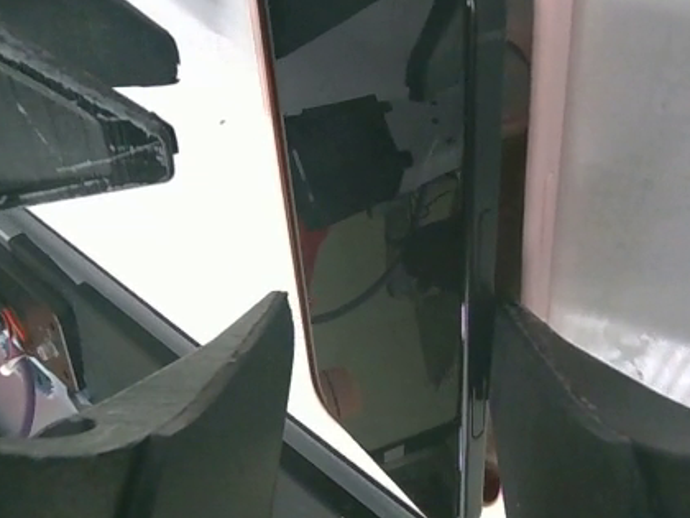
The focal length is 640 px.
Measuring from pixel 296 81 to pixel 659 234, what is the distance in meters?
0.083

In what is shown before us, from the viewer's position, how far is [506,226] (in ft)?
0.413

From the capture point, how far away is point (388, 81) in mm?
120

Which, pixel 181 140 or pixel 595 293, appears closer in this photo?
pixel 595 293

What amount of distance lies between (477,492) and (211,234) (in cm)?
12.9

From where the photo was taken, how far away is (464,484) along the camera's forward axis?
0.498ft

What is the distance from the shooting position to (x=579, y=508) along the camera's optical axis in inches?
2.92

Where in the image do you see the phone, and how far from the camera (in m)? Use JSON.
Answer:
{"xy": [377, 203], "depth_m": 0.137}

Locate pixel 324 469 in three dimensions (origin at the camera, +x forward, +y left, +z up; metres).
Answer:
(0.261, 0.008, -0.084)

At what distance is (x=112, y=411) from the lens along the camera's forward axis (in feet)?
0.277

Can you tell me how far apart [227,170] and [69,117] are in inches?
3.49

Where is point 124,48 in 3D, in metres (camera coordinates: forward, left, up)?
(0.163, 0.056, 0.053)

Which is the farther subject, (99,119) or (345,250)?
(345,250)

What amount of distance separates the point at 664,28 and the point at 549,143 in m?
0.028

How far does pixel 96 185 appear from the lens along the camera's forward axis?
12.9 centimetres

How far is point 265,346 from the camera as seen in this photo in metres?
0.116

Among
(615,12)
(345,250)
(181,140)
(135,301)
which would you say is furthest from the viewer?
(135,301)

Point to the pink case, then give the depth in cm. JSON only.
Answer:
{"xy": [541, 71], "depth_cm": 11.1}

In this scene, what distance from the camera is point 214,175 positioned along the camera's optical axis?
214 mm
